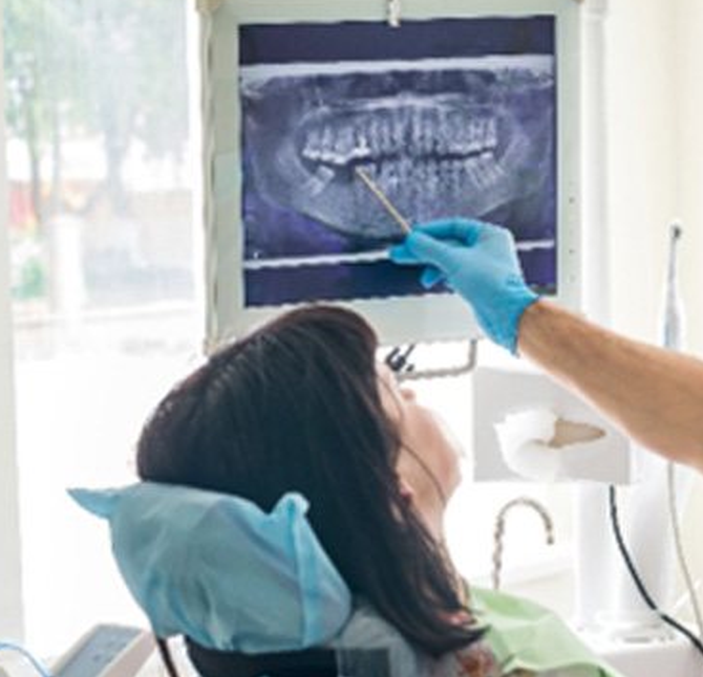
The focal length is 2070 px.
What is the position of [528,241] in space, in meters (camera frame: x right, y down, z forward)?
(0.20, -0.11, 2.34)

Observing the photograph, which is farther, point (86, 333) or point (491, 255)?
point (86, 333)

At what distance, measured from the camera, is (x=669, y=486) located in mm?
2403

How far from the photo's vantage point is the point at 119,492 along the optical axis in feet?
5.70

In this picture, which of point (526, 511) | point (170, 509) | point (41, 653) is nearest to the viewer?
point (170, 509)

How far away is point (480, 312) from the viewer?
2.25 m

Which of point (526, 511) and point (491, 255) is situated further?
point (526, 511)

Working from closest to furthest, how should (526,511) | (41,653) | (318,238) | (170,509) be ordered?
(170,509), (318,238), (41,653), (526,511)

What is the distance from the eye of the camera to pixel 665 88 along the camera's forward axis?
3.72 metres

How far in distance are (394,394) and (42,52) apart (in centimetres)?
158

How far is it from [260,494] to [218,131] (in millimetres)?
549

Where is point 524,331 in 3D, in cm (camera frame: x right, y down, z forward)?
(19, -1, 227)

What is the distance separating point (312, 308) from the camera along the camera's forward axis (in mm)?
1859

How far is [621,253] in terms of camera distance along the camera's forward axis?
365 cm

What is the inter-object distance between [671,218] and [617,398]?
60.4 inches

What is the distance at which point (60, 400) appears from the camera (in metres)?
3.36

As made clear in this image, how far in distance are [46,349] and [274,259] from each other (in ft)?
3.98

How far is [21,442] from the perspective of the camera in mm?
3322

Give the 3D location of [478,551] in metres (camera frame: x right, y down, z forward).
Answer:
(0.22, 0.37, 3.61)

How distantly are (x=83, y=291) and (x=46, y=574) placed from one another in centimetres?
46

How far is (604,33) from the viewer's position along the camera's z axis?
2400 millimetres

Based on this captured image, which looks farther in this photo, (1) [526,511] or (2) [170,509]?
(1) [526,511]

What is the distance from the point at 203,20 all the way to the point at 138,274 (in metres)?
1.30
